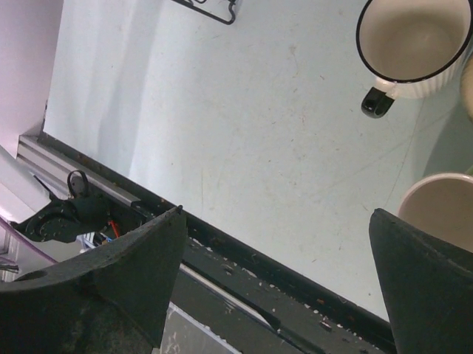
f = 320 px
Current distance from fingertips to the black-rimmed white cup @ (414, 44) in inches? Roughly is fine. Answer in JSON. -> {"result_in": 11}
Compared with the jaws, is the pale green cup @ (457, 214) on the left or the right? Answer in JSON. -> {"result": "right"}
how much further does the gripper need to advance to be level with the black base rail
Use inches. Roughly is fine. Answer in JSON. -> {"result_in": 3}
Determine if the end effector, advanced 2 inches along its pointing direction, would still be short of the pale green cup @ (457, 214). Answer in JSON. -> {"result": true}
